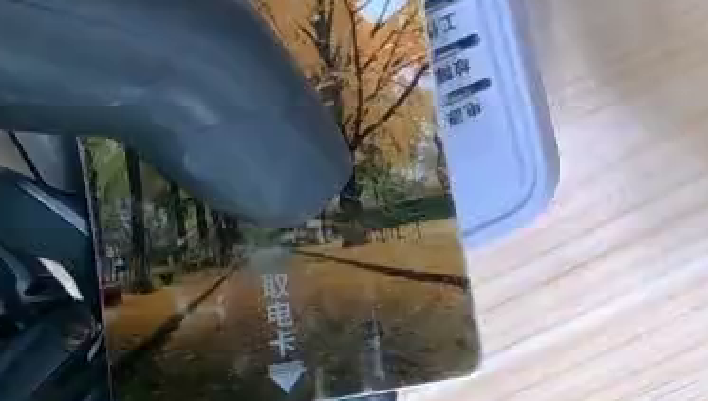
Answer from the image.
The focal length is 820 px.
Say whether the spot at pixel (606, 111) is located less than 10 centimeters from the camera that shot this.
nope
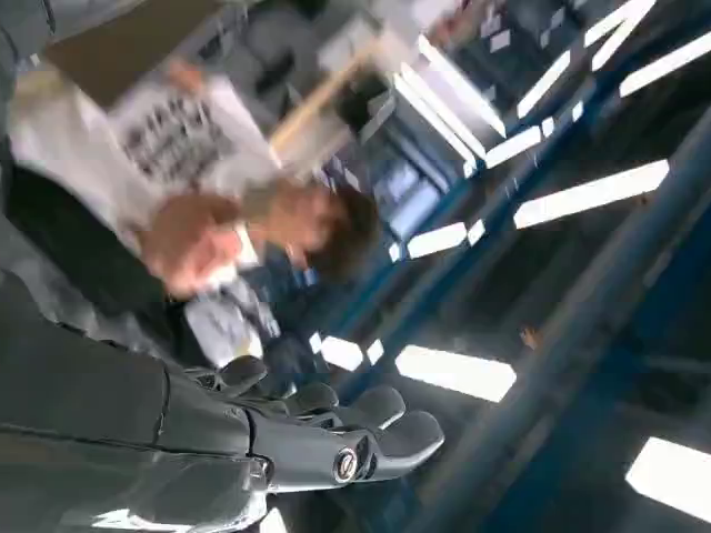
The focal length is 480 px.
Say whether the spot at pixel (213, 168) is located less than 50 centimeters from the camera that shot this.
nope
